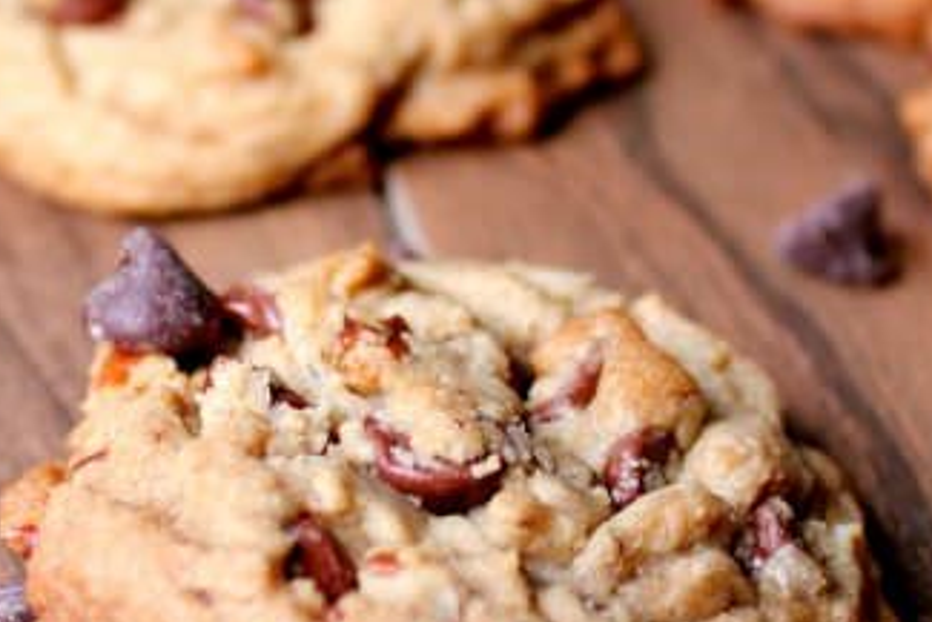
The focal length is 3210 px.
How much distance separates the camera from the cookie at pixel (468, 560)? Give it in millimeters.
Depth: 260 millimeters.
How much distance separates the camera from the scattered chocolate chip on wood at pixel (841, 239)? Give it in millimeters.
Depth: 325 millimeters.
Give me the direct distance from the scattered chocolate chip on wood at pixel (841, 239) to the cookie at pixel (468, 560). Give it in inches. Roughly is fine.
Roughly 3 inches in a straight line.
